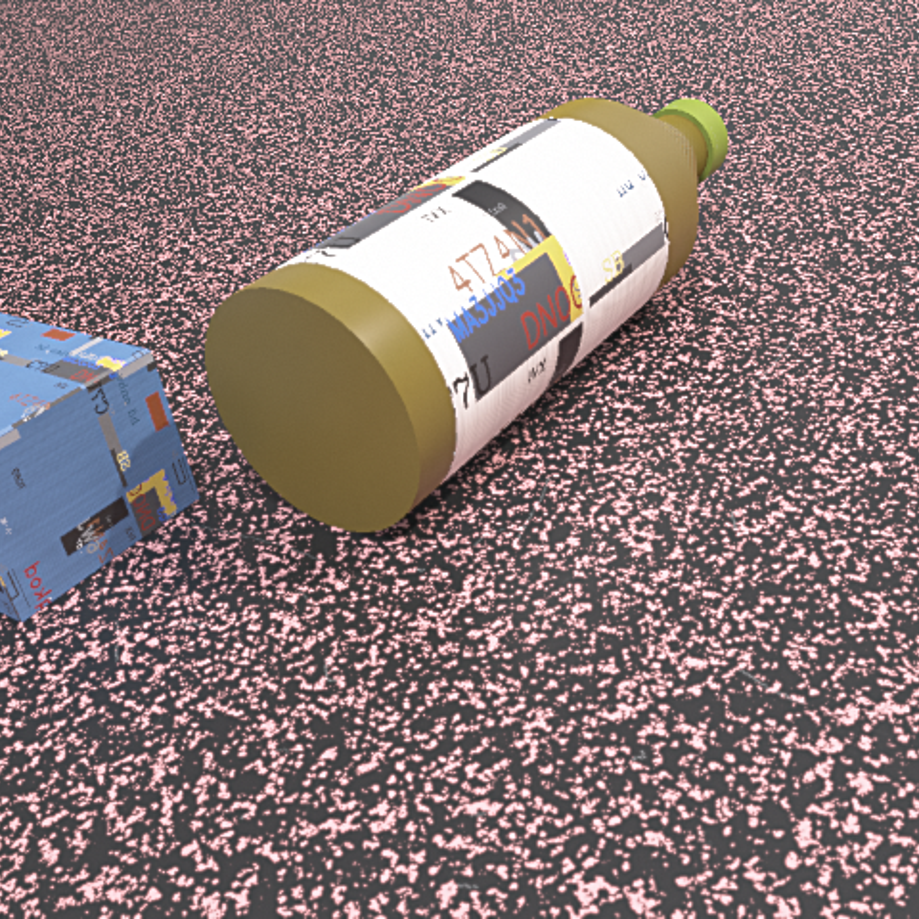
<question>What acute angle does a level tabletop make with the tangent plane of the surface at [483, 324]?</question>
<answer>Around 67 degrees</answer>
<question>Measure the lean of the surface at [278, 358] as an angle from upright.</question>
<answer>Around 0 degrees</answer>
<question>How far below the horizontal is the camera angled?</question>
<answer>Around 31 degrees</answer>
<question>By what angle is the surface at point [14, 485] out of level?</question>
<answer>Around 90 degrees</answer>
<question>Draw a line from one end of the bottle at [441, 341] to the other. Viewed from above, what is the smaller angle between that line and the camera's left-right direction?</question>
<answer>Around 54 degrees</answer>
